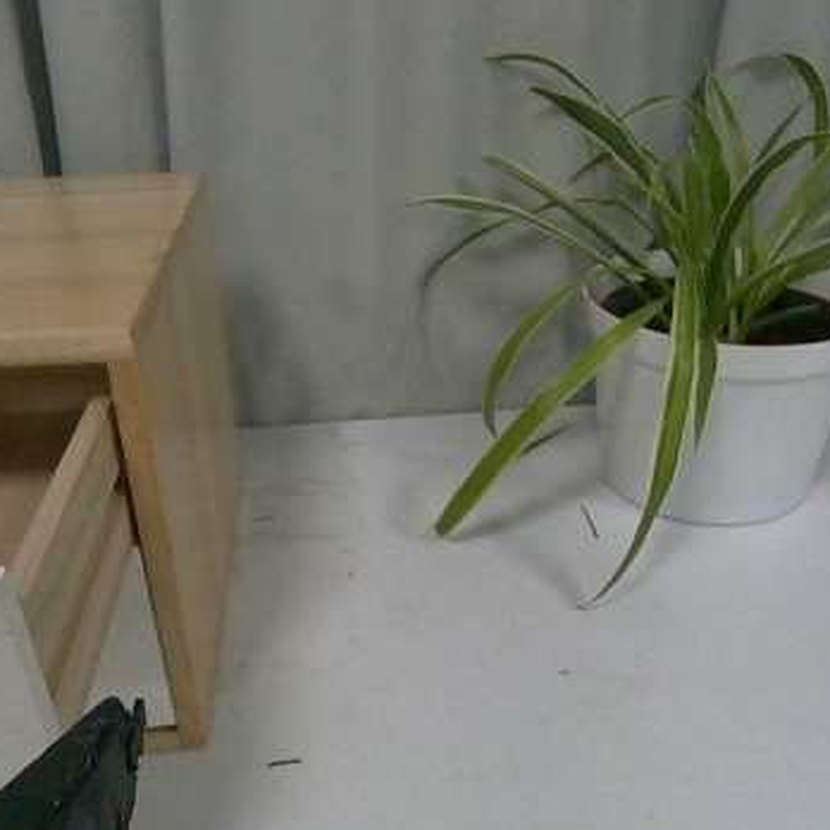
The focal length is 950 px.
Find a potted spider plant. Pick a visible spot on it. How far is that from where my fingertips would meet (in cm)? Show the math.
Where the fingertips would meet: pixel (481, 701), depth ≈ 10.0 cm
Potted spider plant: pixel (731, 261), depth ≈ 57.8 cm
Ahead = object depth - fingertip depth = 57.8 - 10.0 = 47.8 cm
Right of the fingertips ≈ 19.0 cm
Down from the fingertips ≈ -16.1 cm
Distance = sqrt(ahead^2 + right^2 + down^2) = sqrt(47.8^2 + 19.0^2 + (-16.1)^2) = 53.9 cm
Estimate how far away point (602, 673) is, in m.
0.495
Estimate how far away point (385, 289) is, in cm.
66.9
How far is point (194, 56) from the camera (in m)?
0.567
